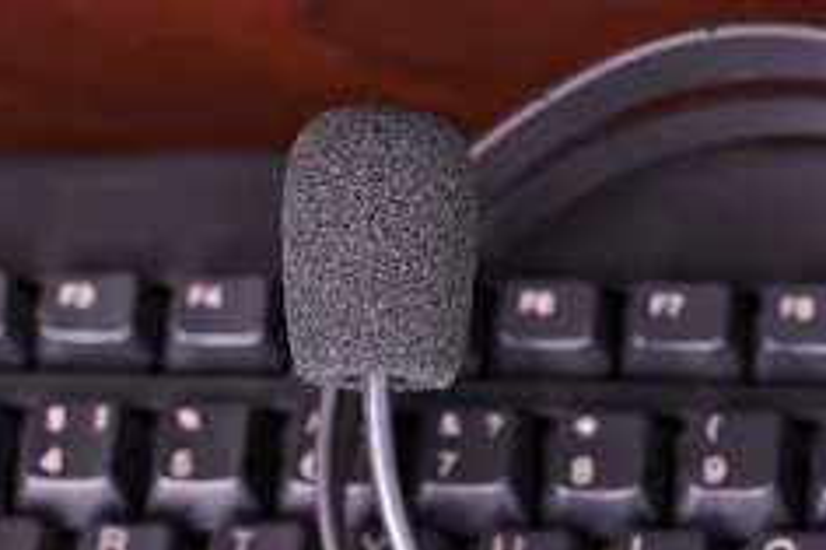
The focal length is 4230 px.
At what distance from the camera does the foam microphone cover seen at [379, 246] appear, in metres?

0.525 metres

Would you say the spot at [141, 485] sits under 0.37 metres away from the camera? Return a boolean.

false

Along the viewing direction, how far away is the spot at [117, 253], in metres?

0.613 metres

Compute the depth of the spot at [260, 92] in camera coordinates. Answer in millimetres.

655 millimetres

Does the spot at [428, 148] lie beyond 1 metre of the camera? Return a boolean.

false

